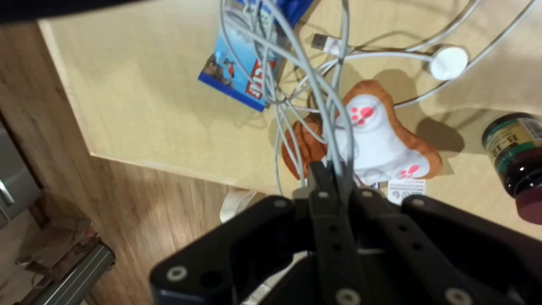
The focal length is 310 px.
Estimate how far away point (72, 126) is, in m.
1.72
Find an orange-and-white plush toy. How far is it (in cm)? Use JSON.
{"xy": [377, 135], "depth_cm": 25.3}
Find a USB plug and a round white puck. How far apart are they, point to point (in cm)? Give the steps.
USB plug: pixel (333, 45), depth: about 27.5 cm
Round white puck: pixel (448, 62), depth: about 25.7 cm
Offset across the image: about 9.4 cm
Depth offset = 27.5 - 25.7 = 1.8 cm
Total distance = sqrt(offset across the image^2 + depth offset^2) = sqrt(9.4^2 + 1.8^2) = 9.6 cm
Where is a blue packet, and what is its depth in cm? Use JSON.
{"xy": [244, 62], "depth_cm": 28.7}
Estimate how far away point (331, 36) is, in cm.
27.4
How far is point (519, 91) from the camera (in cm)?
26.3
